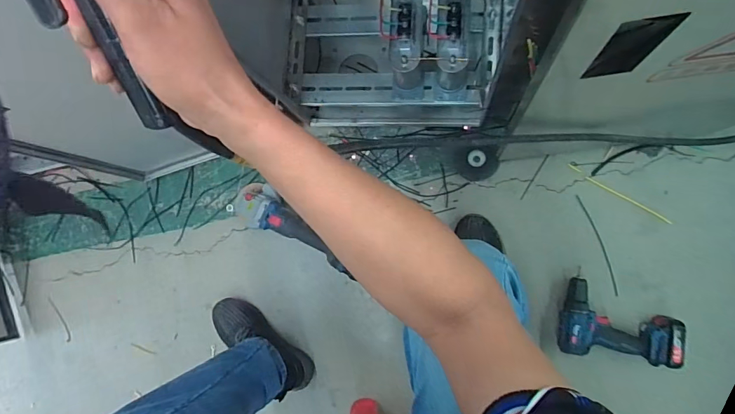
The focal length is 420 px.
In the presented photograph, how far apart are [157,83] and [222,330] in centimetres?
85.9

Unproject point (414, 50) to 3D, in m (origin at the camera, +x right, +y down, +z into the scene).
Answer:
(0.086, -0.286, 0.774)

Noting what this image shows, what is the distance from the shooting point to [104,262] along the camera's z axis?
109.3 centimetres

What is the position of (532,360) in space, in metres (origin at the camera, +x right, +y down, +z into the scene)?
(0.127, 0.118, 0.324)

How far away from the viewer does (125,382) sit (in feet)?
3.494

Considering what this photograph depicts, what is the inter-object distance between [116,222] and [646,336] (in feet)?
4.172

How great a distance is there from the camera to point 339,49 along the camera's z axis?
1.010m

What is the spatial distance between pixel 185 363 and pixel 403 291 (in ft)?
2.964

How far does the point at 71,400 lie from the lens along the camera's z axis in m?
1.091

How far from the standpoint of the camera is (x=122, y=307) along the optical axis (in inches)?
42.42

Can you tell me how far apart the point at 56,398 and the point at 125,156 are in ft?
2.166

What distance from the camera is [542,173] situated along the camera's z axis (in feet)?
3.093

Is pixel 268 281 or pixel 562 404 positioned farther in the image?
pixel 268 281

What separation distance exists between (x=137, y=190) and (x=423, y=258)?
98.2 cm

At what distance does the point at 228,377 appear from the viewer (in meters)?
0.760

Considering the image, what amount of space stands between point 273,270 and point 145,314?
1.161ft

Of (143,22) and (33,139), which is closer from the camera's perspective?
(143,22)

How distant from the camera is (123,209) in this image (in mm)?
1087

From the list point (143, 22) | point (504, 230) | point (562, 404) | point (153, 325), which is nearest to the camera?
point (143, 22)

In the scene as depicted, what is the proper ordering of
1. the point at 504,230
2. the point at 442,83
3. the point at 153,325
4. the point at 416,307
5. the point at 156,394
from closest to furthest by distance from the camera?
the point at 416,307 < the point at 156,394 < the point at 442,83 < the point at 504,230 < the point at 153,325

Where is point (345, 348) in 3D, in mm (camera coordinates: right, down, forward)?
(-52, 332, 992)

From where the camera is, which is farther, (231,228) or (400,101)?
(231,228)

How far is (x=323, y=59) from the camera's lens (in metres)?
1.030
